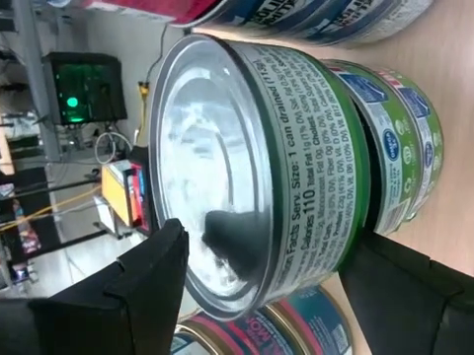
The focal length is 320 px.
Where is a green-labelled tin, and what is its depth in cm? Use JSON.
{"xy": [307, 159], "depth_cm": 7.7}
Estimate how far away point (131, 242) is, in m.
2.921
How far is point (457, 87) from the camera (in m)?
0.125
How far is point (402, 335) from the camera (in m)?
0.070
